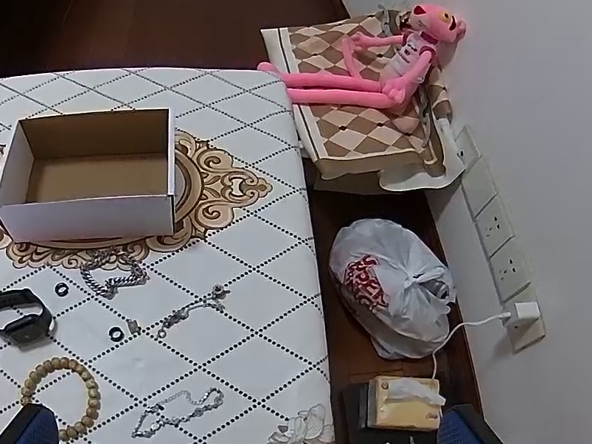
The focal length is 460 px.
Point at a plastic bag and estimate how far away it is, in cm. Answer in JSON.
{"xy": [391, 280], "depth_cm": 77.1}
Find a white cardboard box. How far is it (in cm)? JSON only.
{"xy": [76, 174], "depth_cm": 48.7}
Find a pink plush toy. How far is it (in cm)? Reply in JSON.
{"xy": [433, 27], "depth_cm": 75.6}
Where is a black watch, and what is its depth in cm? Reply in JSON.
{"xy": [35, 327], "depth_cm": 38.2}
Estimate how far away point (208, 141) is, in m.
0.530
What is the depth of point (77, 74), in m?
0.569
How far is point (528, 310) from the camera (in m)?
0.616
